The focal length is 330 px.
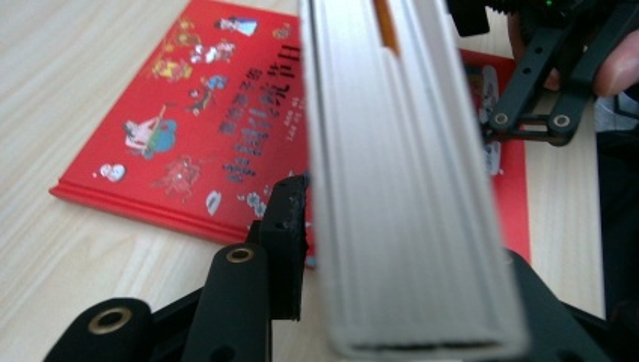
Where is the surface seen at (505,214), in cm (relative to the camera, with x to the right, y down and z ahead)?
(9.7, 1.8, 17.0)

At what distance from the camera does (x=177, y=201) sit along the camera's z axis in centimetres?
16.9

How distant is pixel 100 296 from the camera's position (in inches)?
6.14

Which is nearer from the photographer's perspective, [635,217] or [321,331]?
[321,331]

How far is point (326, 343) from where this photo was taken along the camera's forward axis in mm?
148

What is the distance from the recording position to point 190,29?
23.1cm

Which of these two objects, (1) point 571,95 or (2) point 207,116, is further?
(2) point 207,116

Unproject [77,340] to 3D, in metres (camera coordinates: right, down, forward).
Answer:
(-0.040, 0.027, 0.054)

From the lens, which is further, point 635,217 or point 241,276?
point 635,217

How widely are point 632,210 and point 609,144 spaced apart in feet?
0.34

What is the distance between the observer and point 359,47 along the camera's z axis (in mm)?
101

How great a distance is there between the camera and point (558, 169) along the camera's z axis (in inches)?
7.71

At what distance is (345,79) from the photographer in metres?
0.10

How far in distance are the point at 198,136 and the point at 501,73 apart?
0.20m

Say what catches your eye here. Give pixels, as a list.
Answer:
- thick white page block (400, 187)

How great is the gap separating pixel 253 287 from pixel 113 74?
0.736 ft

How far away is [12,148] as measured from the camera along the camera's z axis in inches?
7.64

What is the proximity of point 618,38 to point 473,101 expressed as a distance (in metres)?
0.08
